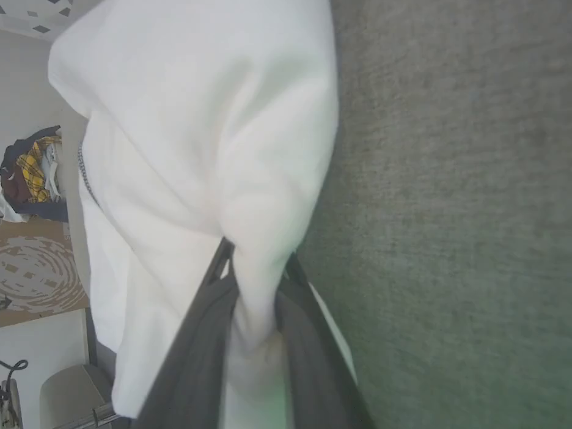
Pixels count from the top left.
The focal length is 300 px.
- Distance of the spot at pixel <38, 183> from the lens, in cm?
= 114.0
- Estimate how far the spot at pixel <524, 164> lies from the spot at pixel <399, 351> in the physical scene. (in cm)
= 5.7
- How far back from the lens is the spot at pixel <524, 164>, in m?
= 0.068
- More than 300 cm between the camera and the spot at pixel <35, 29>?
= no
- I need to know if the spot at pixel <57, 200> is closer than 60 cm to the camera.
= no
